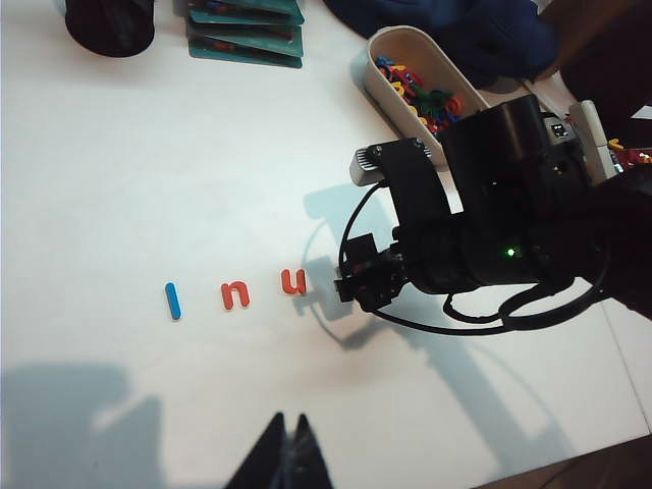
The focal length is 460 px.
how much left or right till im lined up with the thin blue bar-shaped magnet 5.3 in to the left.
After going 17 in forward, am I still short of the thin blue bar-shaped magnet? No.
